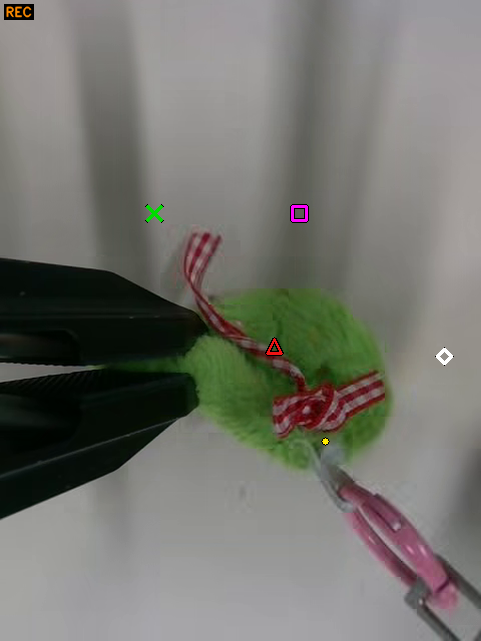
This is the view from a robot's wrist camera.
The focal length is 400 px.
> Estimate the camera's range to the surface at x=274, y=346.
8.9 cm
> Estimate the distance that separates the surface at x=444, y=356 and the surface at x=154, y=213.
8.7 cm
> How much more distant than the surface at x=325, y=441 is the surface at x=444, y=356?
2.0 cm
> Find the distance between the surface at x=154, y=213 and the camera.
9.6 cm
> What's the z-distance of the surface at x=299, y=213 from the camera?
9.7 cm
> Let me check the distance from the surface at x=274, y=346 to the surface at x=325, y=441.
2.5 cm
